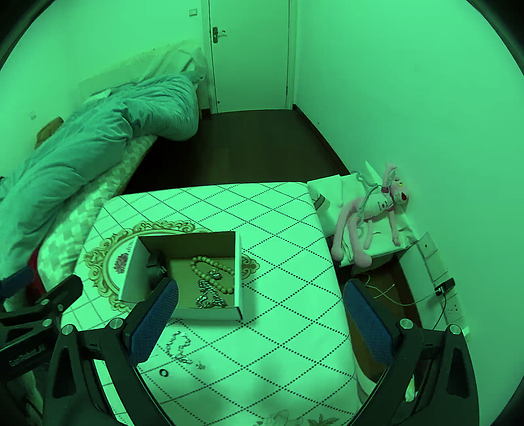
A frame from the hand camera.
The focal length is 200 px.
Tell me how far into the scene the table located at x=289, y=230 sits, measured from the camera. 39.5 centimeters
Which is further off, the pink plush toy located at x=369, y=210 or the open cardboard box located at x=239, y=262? The pink plush toy
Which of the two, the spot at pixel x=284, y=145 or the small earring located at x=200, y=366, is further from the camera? The spot at pixel x=284, y=145
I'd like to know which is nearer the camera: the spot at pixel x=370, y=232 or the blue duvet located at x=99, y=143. The blue duvet located at x=99, y=143
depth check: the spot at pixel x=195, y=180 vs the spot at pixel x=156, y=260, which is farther The spot at pixel x=195, y=180
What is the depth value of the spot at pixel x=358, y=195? 81.5 centimeters
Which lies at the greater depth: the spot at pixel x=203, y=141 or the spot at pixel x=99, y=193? The spot at pixel x=203, y=141
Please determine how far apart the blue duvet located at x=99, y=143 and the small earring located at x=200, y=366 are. 65.1 centimeters
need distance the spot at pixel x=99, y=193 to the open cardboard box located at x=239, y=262 53.2 centimeters
